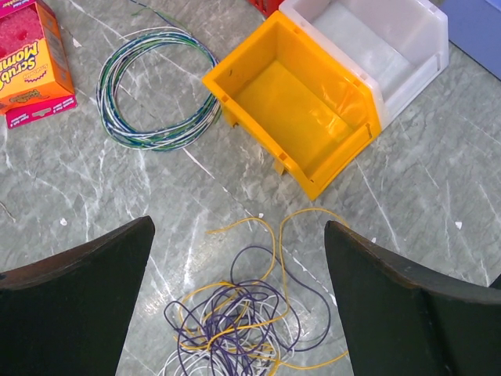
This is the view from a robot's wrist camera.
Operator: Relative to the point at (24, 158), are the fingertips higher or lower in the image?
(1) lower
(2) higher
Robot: (1) lower
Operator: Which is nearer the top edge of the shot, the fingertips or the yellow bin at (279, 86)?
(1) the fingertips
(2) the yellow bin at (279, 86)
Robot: (2) the yellow bin at (279, 86)
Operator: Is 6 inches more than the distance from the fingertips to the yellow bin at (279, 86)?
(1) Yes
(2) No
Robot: (2) No
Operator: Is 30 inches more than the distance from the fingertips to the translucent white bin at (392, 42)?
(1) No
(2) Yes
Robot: (2) Yes
